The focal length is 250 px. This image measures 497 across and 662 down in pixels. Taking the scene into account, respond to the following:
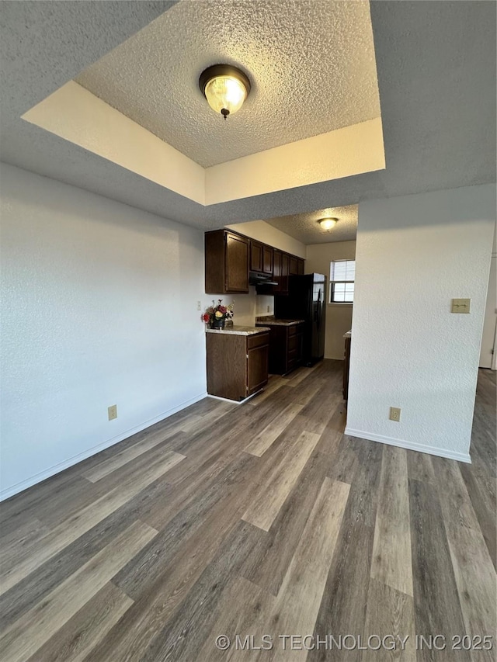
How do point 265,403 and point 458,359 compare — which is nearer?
point 458,359

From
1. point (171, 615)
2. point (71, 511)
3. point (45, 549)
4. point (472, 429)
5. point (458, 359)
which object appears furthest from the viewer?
point (472, 429)

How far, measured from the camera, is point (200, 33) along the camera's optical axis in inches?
44.7

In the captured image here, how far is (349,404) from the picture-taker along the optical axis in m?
2.49

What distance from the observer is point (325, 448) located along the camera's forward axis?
89.7 inches

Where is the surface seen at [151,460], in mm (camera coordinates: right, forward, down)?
(-815, 2119, 1093)

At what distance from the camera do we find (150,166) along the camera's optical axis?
184 cm

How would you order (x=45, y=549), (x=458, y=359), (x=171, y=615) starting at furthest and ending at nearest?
1. (x=458, y=359)
2. (x=45, y=549)
3. (x=171, y=615)

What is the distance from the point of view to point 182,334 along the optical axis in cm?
309

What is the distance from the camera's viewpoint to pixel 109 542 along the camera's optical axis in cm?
141

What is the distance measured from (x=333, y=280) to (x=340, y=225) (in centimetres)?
157

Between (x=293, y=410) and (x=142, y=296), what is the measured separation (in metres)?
2.15

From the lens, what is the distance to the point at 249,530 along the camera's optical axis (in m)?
1.47

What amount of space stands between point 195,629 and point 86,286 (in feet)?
7.31

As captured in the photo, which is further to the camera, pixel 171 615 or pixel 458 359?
pixel 458 359

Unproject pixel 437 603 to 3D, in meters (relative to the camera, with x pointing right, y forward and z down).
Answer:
(0.84, 1.11, 1.21)

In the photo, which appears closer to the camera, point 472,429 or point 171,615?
point 171,615

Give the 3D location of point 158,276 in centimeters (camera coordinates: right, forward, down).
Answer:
(-97, 270, -58)

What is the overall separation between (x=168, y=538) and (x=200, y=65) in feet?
8.40

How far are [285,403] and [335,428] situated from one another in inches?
30.0

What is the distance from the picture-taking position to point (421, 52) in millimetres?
893

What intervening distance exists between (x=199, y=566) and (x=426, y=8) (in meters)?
2.35

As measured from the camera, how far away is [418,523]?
152 cm
